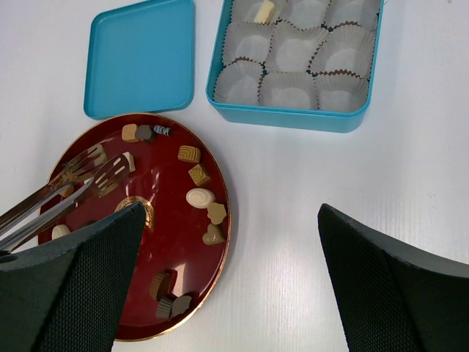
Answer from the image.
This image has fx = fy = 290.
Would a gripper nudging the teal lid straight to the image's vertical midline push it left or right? right
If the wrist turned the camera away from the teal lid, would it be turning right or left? right
